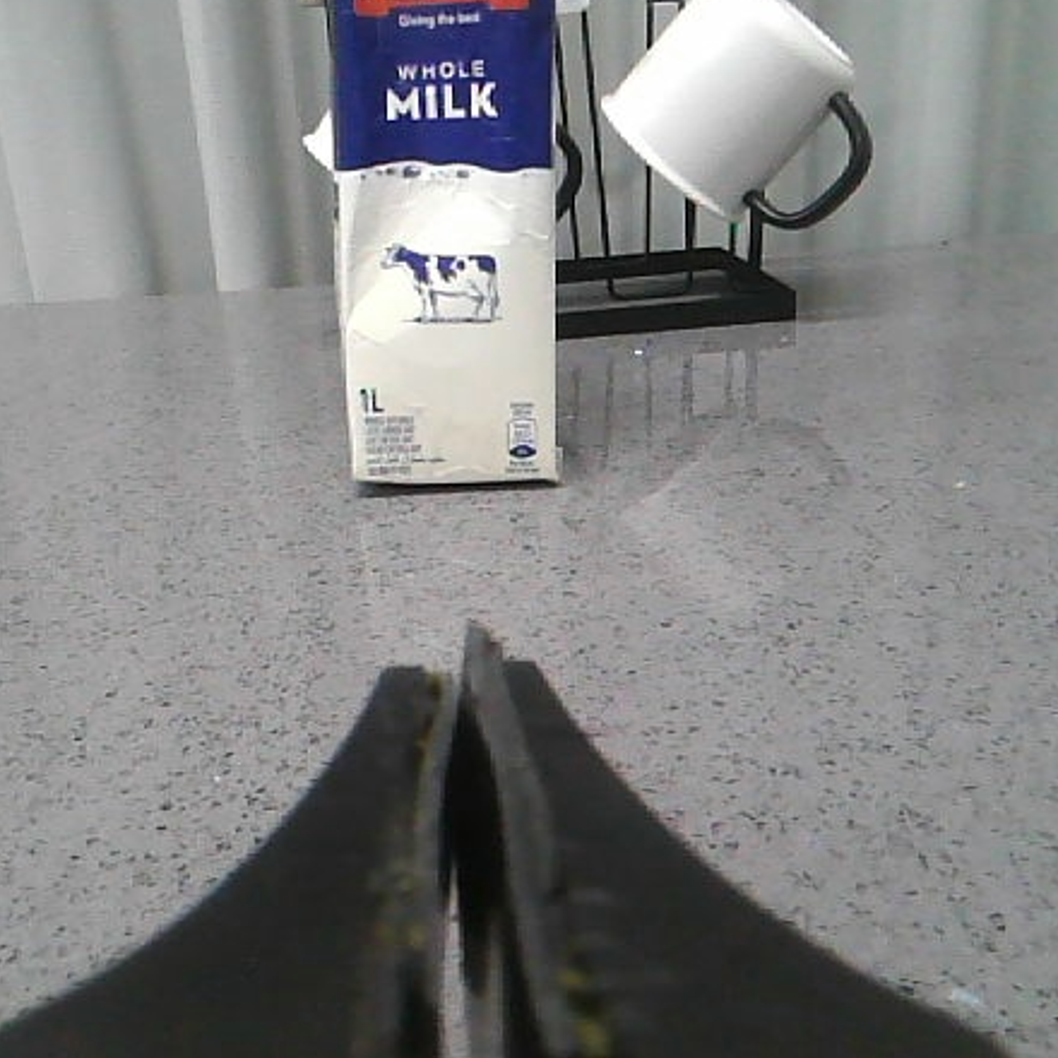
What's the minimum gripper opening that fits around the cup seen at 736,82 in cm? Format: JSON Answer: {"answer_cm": 11.5}
